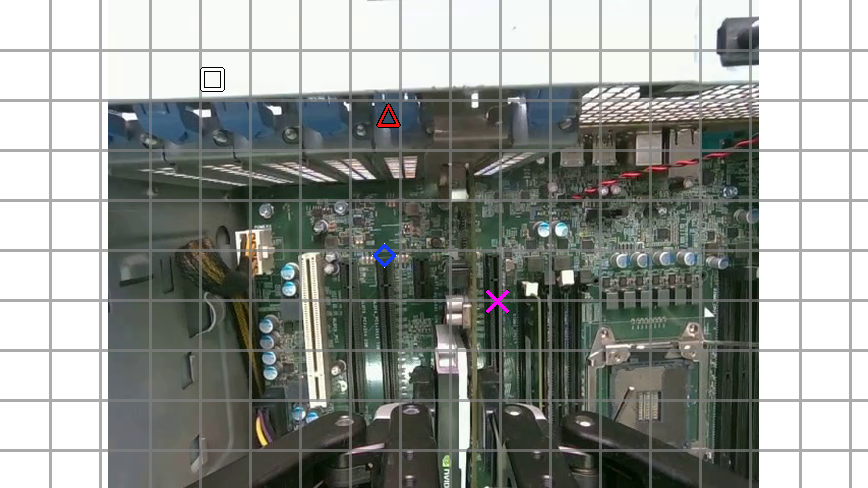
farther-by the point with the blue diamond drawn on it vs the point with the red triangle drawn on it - 12 cm
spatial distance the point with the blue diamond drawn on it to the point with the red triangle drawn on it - 13 cm
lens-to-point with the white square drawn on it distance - 8 cm
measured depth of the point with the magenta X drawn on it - 23 cm
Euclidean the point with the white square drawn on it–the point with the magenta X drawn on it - 19 cm
